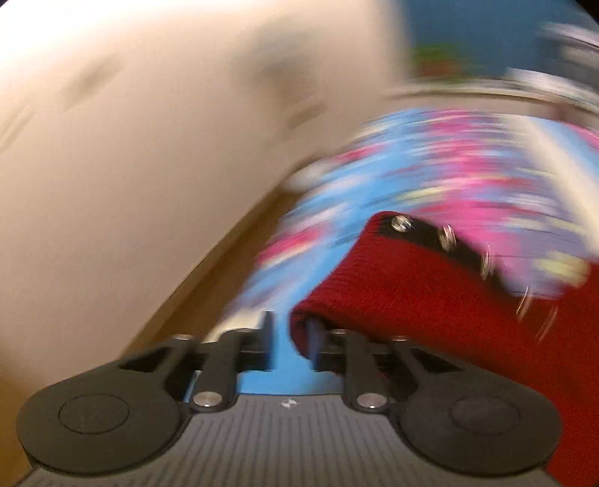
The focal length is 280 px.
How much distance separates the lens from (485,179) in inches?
19.68

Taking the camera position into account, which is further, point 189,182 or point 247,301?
point 189,182

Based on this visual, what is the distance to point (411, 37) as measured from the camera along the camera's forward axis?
156.5cm

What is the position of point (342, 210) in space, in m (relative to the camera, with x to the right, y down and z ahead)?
(0.102, -0.079, 0.539)

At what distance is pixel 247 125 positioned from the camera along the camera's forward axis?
1438 mm

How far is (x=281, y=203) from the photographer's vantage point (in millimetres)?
1680

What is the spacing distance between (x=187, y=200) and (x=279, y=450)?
1.27m

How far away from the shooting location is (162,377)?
64mm

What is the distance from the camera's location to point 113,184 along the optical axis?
87.6cm

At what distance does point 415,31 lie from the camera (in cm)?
151.9

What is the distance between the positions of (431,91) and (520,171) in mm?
1180

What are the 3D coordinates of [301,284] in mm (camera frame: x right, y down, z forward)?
(16, 50, 404)

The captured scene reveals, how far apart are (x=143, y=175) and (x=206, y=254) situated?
1.625ft

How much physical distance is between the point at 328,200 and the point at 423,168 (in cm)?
25.6

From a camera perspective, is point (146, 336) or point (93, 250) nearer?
point (93, 250)

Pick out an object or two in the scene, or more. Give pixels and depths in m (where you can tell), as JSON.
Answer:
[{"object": "cream wall", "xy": [131, 150], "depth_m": 0.914}, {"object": "red sweater", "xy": [412, 300]}]

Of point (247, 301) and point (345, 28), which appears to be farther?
point (345, 28)

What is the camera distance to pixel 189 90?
108.0 cm
